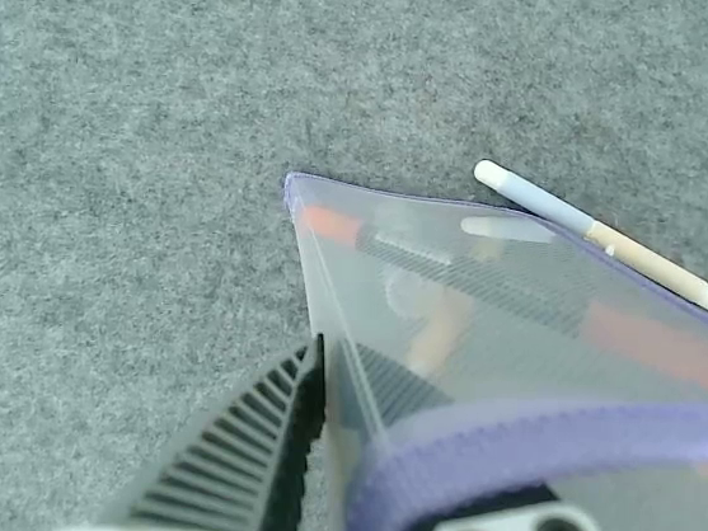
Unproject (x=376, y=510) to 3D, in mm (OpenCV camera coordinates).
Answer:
(4, 37, 89)

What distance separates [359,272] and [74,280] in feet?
0.470

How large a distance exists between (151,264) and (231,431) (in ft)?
0.591

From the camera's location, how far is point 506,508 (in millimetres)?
83

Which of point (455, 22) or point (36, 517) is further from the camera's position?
point (455, 22)

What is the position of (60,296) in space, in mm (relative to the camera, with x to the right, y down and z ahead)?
(-130, 14, 260)

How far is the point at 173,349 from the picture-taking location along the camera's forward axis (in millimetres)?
260

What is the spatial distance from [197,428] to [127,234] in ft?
0.609

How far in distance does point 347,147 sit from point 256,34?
0.073m

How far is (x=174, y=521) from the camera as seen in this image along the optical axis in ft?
0.269

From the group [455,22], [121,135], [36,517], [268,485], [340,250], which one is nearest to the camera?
[268,485]

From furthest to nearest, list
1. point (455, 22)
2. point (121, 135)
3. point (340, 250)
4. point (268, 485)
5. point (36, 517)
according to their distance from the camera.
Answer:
point (455, 22) → point (121, 135) → point (36, 517) → point (340, 250) → point (268, 485)

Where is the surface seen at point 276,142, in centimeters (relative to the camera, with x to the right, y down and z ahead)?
(-3.8, -6.0, 28.0)

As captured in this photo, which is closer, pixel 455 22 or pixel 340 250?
pixel 340 250

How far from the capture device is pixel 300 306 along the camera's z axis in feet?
0.879

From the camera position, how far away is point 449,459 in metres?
0.090

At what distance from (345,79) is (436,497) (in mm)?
241

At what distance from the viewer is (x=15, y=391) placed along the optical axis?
0.827 ft

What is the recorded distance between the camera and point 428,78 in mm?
292

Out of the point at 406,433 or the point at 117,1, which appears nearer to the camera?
the point at 406,433

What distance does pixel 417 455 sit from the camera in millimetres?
91

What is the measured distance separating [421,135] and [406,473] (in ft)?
0.730

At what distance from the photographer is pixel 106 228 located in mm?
266
